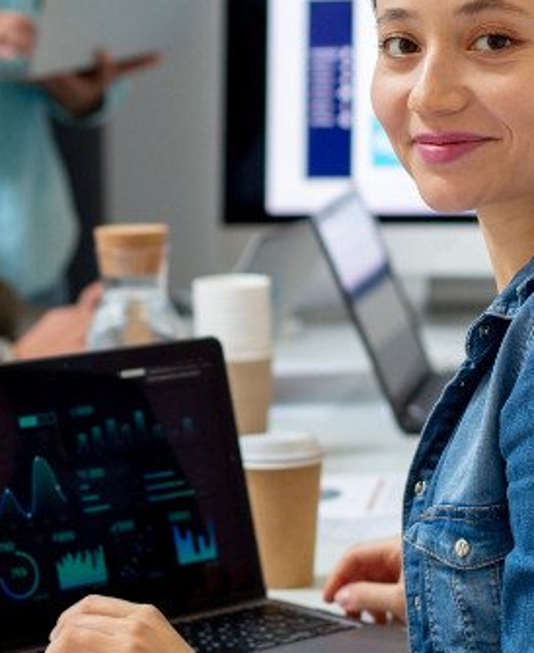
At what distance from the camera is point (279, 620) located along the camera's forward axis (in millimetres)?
1550

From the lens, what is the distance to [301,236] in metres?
2.86

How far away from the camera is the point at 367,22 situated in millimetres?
2890

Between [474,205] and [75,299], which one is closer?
[474,205]

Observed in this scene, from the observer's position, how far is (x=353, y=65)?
291 cm

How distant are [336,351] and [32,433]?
1567 mm

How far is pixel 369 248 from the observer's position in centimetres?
258

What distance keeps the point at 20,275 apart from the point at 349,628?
88.9 inches

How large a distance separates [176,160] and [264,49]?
1335 millimetres

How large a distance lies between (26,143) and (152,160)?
661mm

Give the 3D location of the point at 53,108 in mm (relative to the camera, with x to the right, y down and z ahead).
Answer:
(-389, -398, 3573)

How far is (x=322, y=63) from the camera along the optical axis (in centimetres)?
292

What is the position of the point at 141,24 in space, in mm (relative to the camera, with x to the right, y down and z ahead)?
(-208, -501, 3250)

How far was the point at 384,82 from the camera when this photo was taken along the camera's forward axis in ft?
4.07

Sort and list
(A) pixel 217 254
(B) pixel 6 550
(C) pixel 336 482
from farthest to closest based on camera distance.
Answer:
(A) pixel 217 254, (C) pixel 336 482, (B) pixel 6 550

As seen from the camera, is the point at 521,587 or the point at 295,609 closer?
the point at 521,587

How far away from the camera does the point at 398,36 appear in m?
1.22

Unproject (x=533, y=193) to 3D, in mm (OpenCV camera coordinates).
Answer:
(164, -82, 1222)

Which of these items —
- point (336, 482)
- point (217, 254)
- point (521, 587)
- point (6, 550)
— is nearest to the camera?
point (521, 587)

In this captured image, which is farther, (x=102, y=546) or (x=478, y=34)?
(x=102, y=546)

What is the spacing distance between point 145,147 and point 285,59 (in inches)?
53.6

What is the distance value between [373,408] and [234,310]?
470 millimetres

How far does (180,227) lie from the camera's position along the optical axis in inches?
167
